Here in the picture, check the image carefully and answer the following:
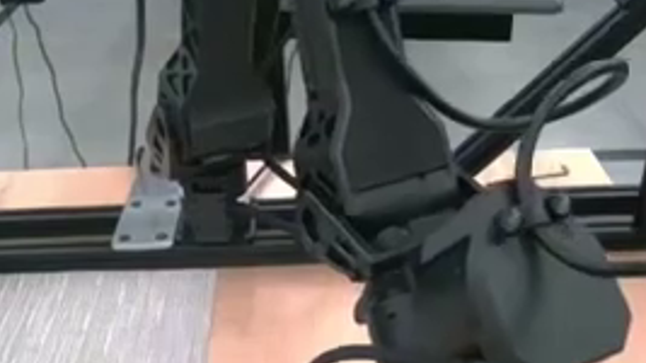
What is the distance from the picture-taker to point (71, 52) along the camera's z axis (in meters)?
3.33

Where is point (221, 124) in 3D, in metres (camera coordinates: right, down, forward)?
(-0.075, -0.040, 0.581)

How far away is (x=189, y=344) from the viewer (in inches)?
21.32

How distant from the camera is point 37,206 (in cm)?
67.9

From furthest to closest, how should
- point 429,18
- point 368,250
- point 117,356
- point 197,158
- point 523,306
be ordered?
point 429,18, point 197,158, point 117,356, point 368,250, point 523,306

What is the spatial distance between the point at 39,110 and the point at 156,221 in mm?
2421

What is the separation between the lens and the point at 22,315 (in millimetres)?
576

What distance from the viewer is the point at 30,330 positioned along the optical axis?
0.56 m

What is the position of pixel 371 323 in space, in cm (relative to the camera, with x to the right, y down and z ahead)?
(2.2, 6.6, 36.0)

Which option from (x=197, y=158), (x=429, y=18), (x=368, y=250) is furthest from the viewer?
(x=429, y=18)

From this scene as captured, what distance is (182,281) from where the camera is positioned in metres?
0.61

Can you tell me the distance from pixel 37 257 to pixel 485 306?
0.45 metres

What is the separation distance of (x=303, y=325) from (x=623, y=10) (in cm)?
30.5

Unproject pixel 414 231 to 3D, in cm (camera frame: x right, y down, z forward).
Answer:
(4.0, 2.2, 34.6)

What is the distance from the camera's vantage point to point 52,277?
61.9 centimetres

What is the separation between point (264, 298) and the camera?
58.6 cm

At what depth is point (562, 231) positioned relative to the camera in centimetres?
30.0

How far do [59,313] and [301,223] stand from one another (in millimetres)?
276

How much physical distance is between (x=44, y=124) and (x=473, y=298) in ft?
8.88

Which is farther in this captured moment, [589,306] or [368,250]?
[368,250]

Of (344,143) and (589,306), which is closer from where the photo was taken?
(589,306)
